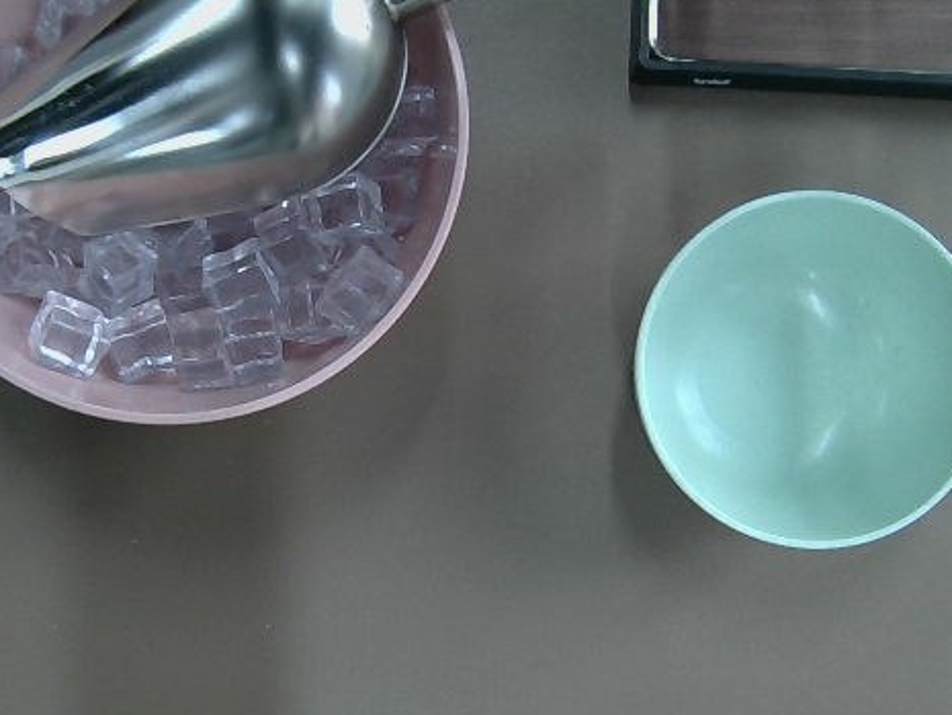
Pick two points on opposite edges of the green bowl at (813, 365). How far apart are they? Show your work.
Real size ≈ 13.4 cm
Opposite edges: (814, 191), (814, 548)
Size in pixels = 548 - 191 = 357 px
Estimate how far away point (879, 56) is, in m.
0.406
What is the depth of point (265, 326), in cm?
35.2
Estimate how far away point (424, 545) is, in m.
0.403
